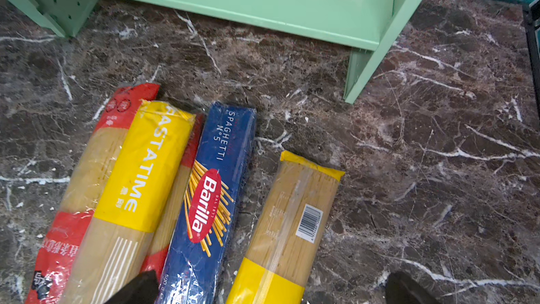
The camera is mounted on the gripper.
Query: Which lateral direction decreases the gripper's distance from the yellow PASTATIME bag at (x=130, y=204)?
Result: left
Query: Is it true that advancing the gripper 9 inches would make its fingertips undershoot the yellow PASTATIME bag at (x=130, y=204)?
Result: Nope
